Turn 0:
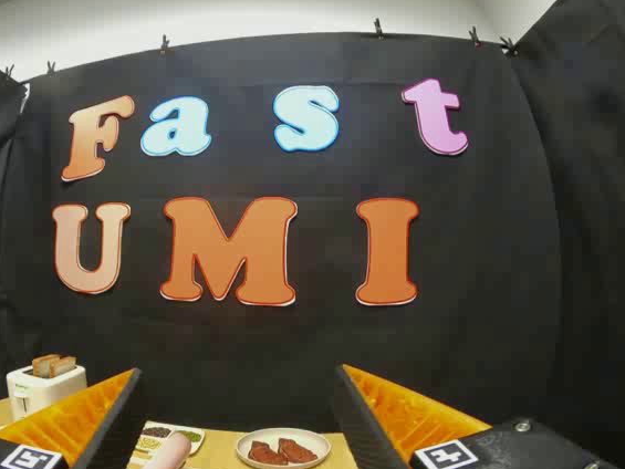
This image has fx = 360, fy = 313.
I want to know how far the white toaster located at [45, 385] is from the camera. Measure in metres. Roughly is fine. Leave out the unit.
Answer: 0.49
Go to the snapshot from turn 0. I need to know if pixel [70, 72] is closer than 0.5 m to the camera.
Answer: No.
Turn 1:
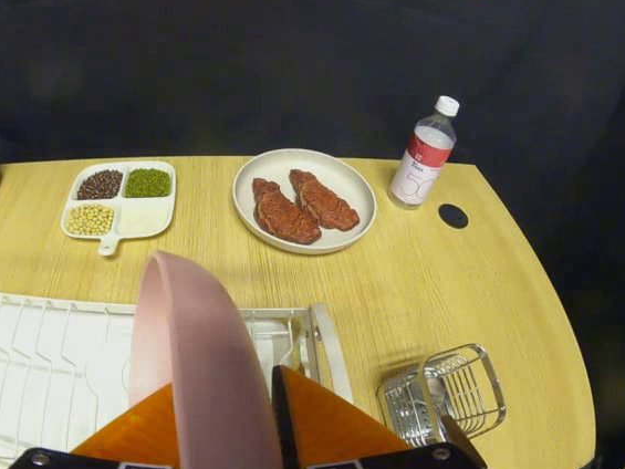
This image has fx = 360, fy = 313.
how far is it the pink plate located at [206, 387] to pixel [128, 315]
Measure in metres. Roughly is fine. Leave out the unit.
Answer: 0.27
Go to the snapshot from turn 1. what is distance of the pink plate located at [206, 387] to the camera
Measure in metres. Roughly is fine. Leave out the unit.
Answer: 0.08
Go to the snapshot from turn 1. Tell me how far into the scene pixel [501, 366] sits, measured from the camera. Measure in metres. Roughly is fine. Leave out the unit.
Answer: 0.36
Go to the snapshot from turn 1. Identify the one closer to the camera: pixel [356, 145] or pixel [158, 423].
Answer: pixel [158, 423]
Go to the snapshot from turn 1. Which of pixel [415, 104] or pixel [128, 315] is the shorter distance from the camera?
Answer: pixel [128, 315]
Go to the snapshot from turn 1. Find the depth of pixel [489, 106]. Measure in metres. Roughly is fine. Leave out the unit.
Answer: 0.59
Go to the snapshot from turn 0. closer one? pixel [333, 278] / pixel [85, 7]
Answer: pixel [333, 278]
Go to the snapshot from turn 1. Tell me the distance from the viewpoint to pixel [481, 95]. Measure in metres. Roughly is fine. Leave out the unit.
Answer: 0.57
